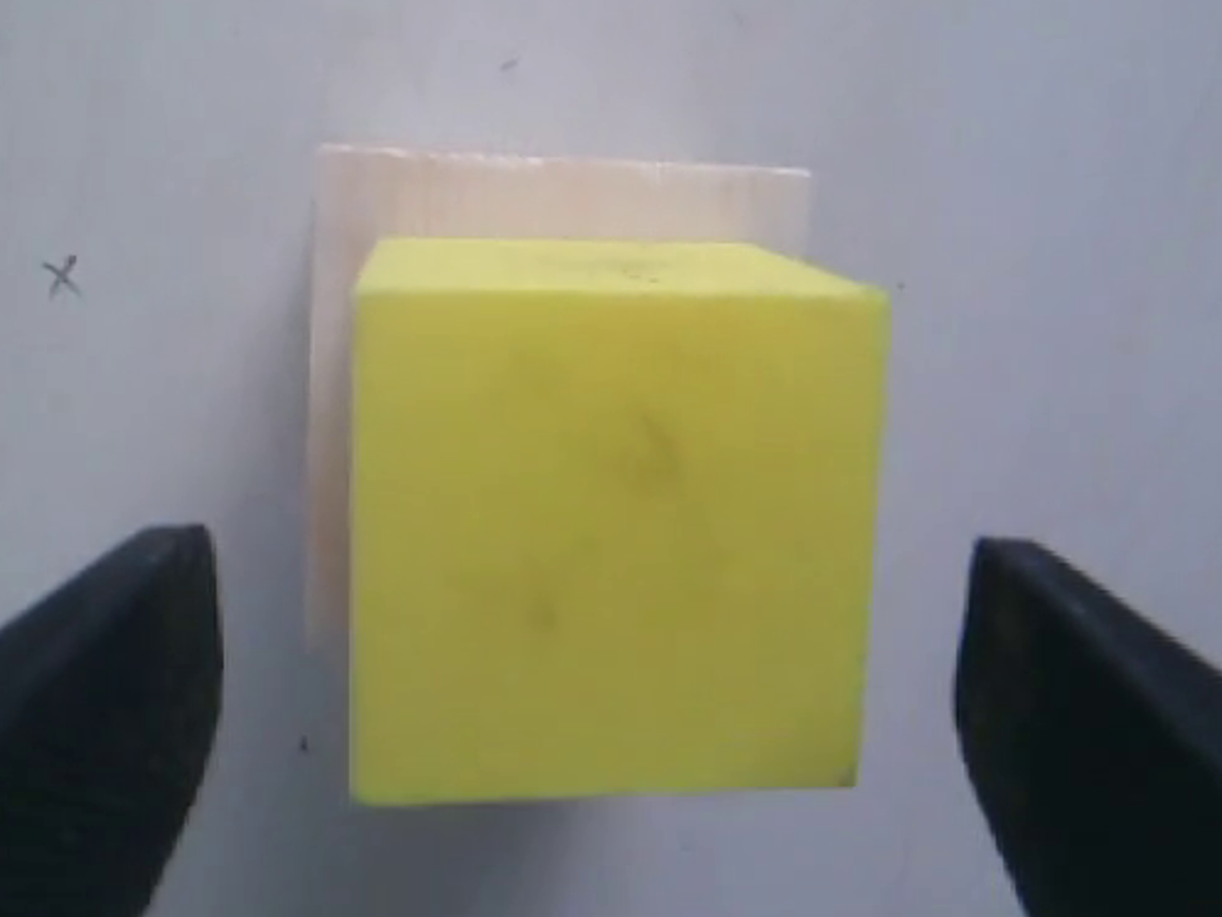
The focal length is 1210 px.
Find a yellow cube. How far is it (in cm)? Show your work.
Pixel: (615, 441)
Edges: (353, 520), (872, 529)
Size in the image = sqrt((872 - 353)**2 + (529 - 520)**2) = 519 px
True size ~ 5.9 cm
Depth = focal length * true size / size in the image = 1210 * 5.9 / 519 = 13.8 cm
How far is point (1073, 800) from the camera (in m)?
0.097
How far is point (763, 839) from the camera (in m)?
0.298
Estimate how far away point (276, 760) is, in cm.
27.9
